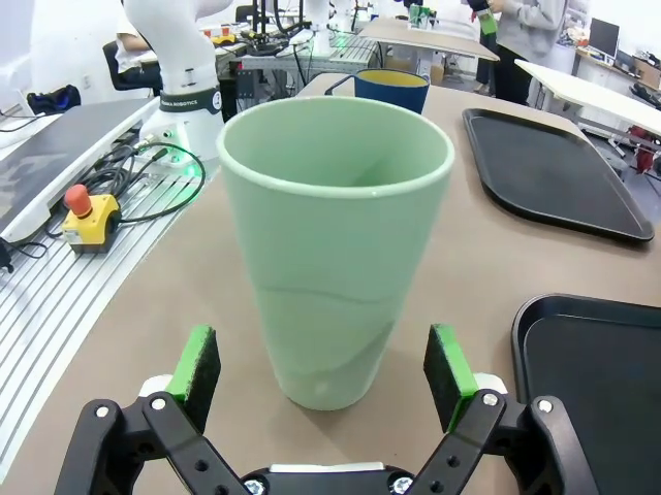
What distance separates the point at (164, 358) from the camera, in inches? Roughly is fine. 9 in.
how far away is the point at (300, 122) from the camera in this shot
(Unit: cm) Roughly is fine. 16 cm.
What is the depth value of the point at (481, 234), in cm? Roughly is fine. 35 cm.
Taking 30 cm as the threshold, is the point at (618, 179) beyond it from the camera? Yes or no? Yes.
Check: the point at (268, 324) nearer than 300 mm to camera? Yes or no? Yes.
